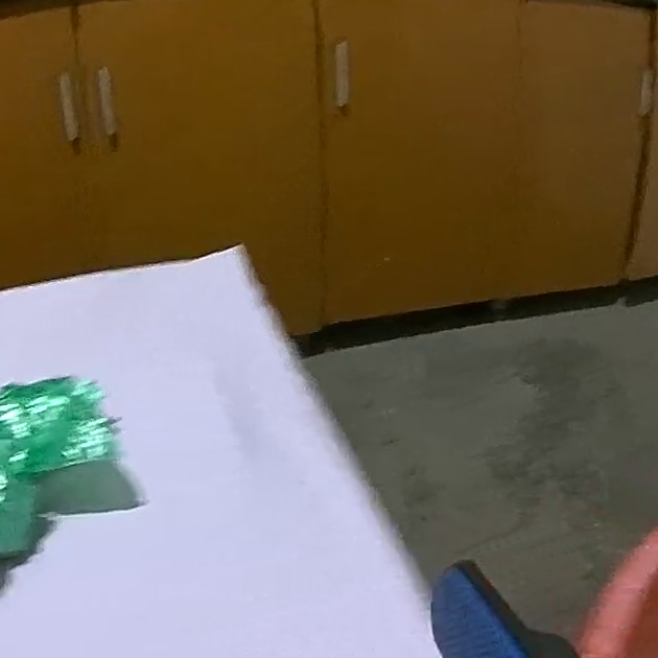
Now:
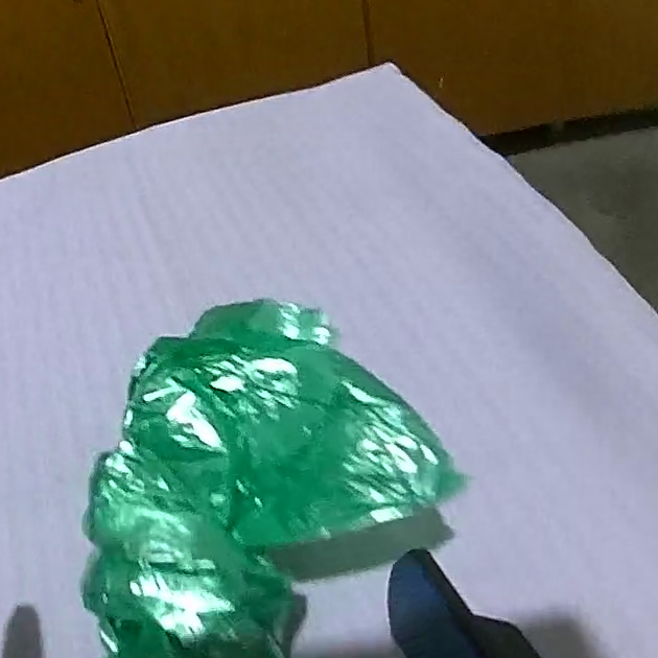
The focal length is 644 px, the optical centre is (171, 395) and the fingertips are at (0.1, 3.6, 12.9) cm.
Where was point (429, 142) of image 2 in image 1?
[225, 303]
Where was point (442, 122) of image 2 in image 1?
[242, 290]
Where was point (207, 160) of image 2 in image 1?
[96, 301]
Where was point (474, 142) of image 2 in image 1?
[258, 304]
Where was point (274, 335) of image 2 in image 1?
[67, 389]
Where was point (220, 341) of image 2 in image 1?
[39, 388]
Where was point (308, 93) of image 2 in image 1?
[173, 266]
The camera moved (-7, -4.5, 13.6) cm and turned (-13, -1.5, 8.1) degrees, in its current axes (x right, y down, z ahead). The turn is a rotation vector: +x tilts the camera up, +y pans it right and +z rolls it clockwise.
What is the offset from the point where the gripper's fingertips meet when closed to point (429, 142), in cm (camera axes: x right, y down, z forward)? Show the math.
Match in image 1: (225, 303)
Lens distortion: too large to triangulate
Estimated depth ≈ 21.7 cm
Right of the camera ≈ 9.8 cm
Down from the camera ≈ -9.6 cm
Offset = (right, down, depth) - fingertips = (9.8, -9.6, 21.7) - (0.1, 3.6, 12.9) = (9.7, -13.2, 8.8) cm
Between the fingers? no
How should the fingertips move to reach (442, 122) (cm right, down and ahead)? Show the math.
Match in image 1: (242, 290)
Lens distortion: too large to triangulate
Estimated depth ≈ 22.0 cm
Right of the camera ≈ 10.6 cm
Down from the camera ≈ -10.7 cm
Offset = (right, down, depth) - fingertips = (10.6, -10.7, 22.0) - (0.1, 3.6, 12.9) = (10.5, -14.3, 9.1) cm
Between the fingers? no
